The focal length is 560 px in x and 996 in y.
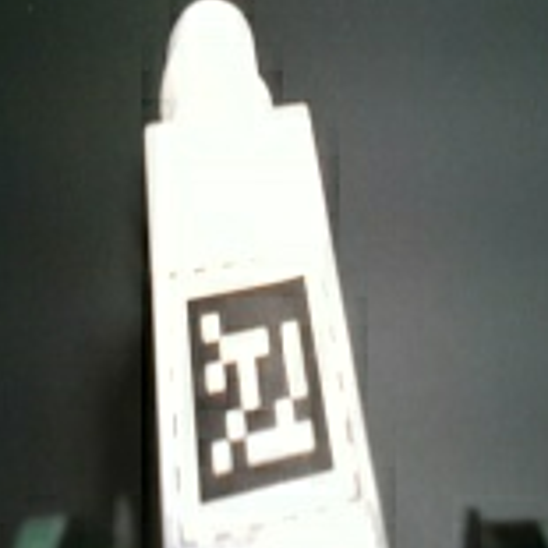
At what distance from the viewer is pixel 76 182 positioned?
0.135 metres

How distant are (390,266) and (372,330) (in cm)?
1.2

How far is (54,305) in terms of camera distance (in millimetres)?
123

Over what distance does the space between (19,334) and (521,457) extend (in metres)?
0.109

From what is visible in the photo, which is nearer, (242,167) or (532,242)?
(242,167)

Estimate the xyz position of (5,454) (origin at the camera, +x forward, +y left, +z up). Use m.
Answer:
(0.111, 0.054, -0.020)

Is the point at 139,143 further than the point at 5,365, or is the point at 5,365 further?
the point at 139,143

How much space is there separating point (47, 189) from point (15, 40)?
0.033 metres

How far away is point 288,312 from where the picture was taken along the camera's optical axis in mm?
90

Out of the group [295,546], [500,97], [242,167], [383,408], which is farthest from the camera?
[500,97]

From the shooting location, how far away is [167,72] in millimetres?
119

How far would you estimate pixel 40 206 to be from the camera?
0.433 ft

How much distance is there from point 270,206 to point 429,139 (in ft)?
0.230

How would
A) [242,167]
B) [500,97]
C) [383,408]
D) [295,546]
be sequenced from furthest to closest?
[500,97], [383,408], [242,167], [295,546]

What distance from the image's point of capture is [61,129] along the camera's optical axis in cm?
14.1

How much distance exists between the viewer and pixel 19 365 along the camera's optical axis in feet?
0.386

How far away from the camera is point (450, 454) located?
0.393ft

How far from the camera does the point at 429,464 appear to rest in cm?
11.9

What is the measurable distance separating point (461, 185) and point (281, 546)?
91 millimetres

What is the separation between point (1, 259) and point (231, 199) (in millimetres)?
62

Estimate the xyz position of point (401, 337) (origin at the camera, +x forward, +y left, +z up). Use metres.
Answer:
(0.129, -0.029, -0.008)

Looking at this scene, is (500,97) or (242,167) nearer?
(242,167)

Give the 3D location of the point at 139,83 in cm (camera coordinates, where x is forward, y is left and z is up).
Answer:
(14.9, 3.6, 2.9)
